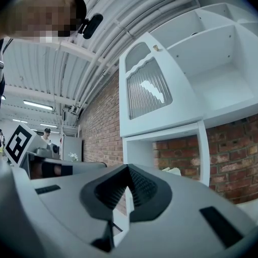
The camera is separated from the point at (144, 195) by 0.069 m.
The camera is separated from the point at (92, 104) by 1.913 m.
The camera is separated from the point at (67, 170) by 0.081 m.
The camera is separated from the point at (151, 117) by 0.231 m.
